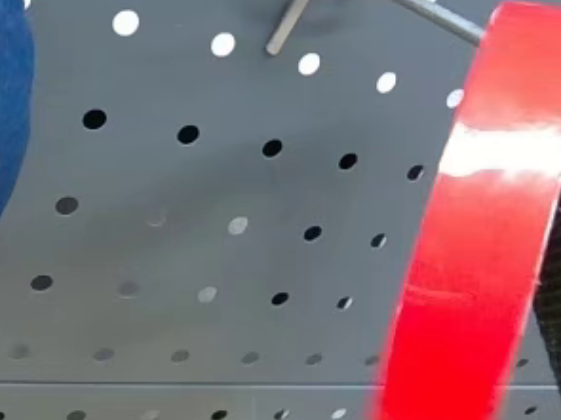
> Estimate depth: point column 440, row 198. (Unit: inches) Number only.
3.6
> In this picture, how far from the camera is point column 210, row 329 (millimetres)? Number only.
216
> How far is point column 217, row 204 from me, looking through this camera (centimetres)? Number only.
18.9
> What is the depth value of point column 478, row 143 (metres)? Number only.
0.092
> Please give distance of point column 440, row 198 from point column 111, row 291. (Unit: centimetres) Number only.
11.9
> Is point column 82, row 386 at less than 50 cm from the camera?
Yes.
